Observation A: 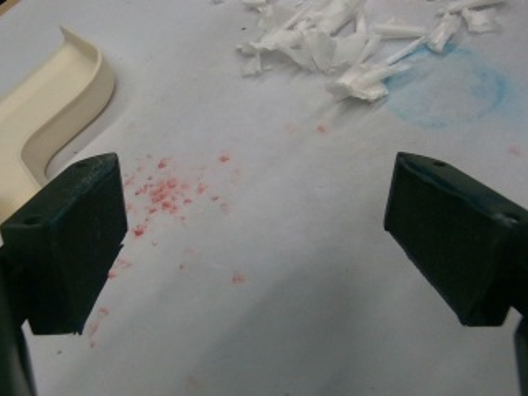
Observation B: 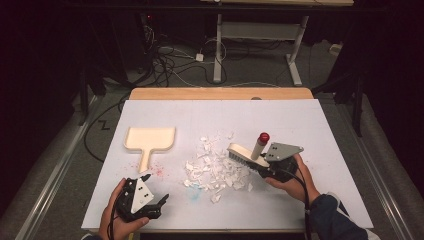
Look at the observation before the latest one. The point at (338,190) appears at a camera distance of 143 millimeters.
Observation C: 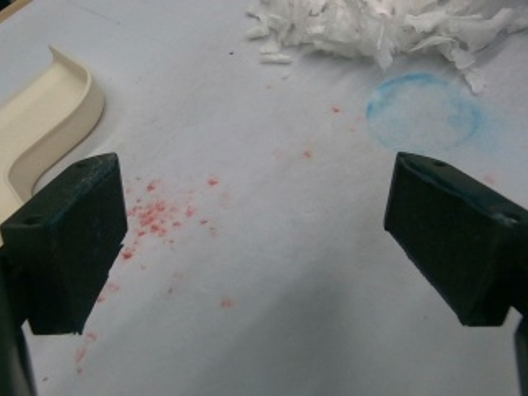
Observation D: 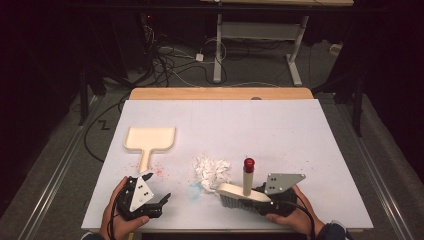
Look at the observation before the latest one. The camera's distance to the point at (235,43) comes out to 224 millimeters.
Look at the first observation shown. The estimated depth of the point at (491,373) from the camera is 102 millimeters.
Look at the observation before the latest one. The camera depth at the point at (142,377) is 126 millimeters.
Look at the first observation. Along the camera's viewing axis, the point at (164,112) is 193 millimeters out.
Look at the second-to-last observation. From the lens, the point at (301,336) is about 124 millimeters away.
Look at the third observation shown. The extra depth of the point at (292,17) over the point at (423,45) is 39 millimeters.
